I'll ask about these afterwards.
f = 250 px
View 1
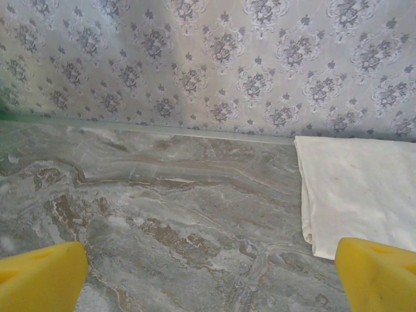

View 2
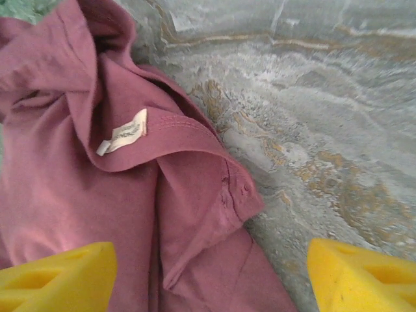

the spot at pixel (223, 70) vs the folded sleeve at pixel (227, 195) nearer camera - the folded sleeve at pixel (227, 195)
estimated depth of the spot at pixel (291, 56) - 0.16 m
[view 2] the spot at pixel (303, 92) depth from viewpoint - 0.16 m
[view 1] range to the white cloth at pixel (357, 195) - 0.39 m
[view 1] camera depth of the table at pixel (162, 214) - 0.39 m
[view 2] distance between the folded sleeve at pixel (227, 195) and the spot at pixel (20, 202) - 0.13 m
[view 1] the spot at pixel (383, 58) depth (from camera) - 0.38 m
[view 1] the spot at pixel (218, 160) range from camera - 0.46 m
